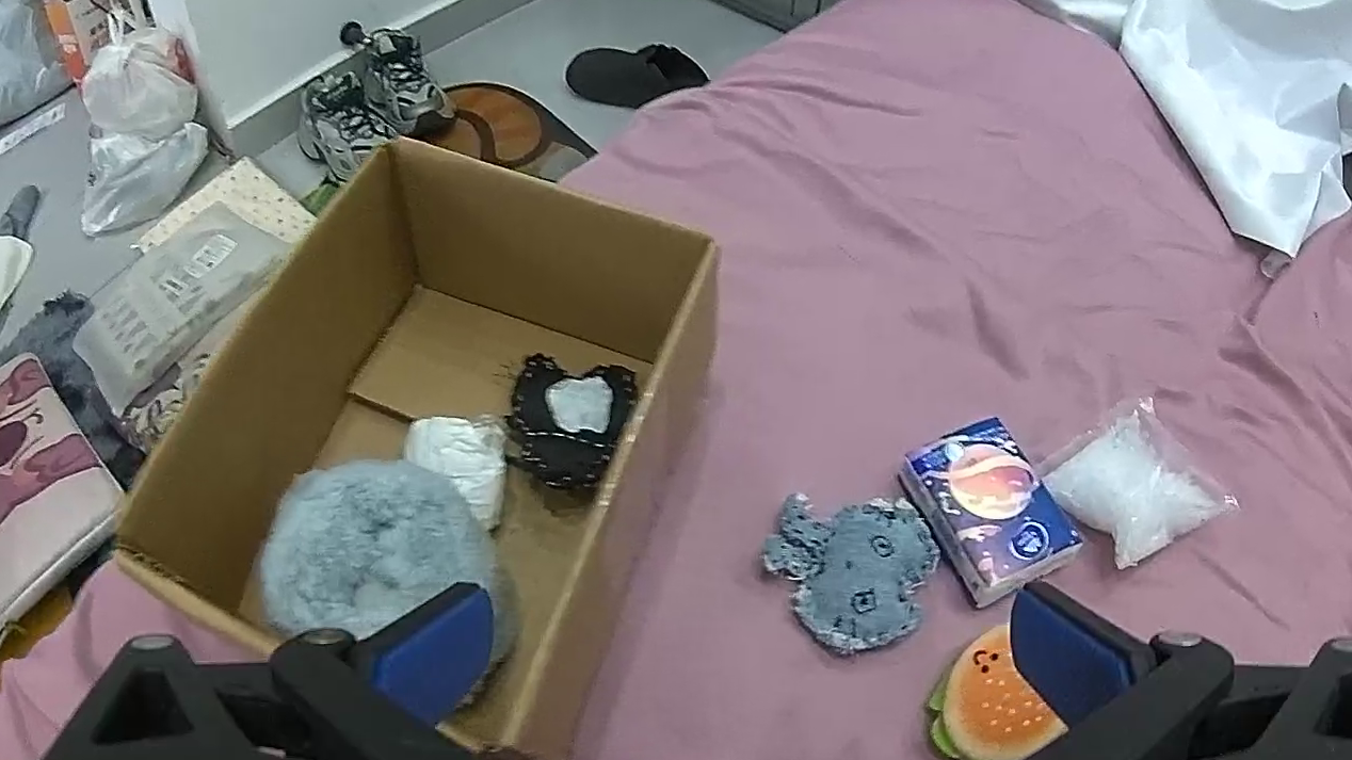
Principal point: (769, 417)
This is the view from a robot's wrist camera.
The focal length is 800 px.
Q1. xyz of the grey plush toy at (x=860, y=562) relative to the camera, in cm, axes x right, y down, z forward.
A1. (4.2, 6.3, 30.7)

